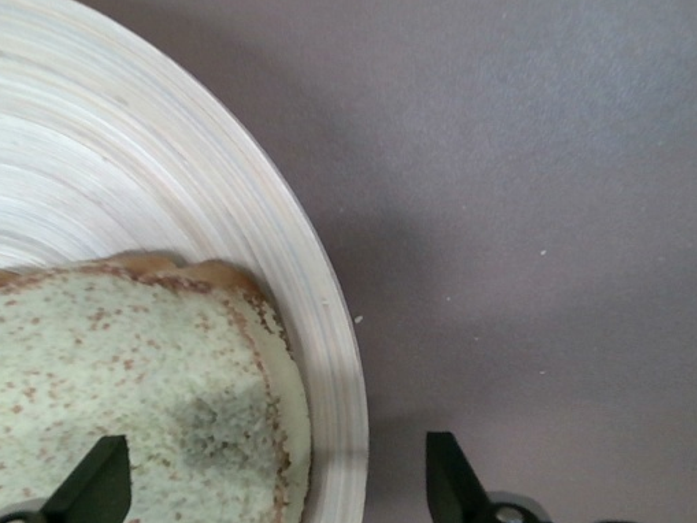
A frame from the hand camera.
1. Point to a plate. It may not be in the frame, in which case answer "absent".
x=36, y=128
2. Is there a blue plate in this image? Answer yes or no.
No
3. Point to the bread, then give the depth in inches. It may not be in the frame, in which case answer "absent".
x=77, y=360, 6.8 in
